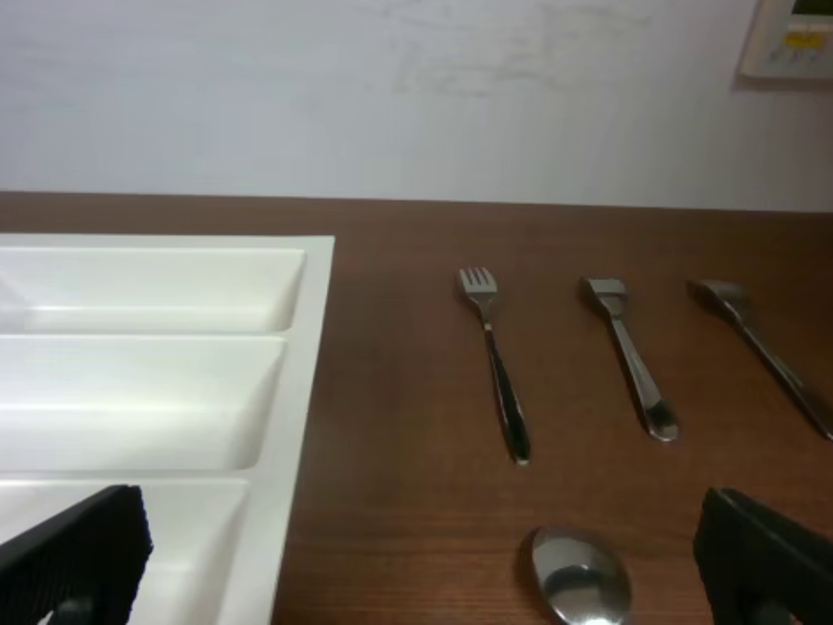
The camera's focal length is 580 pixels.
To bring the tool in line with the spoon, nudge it right.
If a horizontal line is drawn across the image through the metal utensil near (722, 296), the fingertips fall below it.
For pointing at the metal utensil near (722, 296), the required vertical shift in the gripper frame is down.
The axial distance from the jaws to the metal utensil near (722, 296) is 348 millimeters.
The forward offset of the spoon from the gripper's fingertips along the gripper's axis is 118 millimeters.
